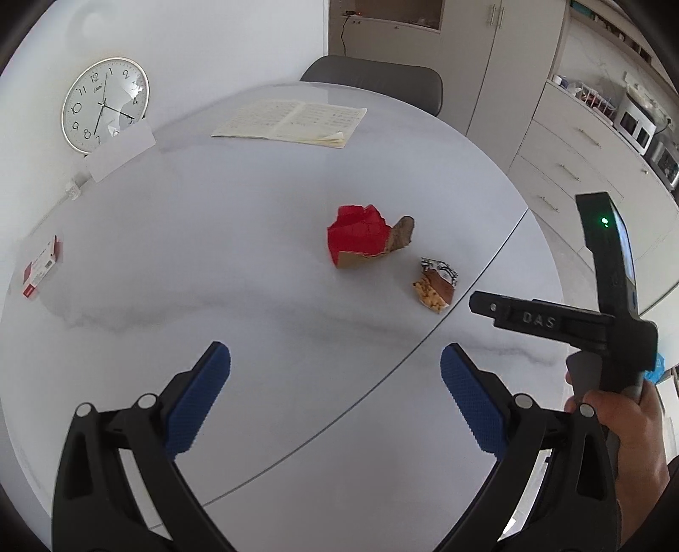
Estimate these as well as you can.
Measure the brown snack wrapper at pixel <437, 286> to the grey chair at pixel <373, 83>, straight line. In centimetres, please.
roughly 73.0 cm
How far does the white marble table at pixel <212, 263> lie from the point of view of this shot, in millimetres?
roughly 296 mm
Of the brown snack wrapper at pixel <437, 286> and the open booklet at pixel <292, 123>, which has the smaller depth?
the brown snack wrapper
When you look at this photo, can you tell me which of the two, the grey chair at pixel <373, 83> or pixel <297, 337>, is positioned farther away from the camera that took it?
the grey chair at pixel <373, 83>
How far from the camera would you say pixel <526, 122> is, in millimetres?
roughly 1102 mm
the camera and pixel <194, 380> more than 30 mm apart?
yep
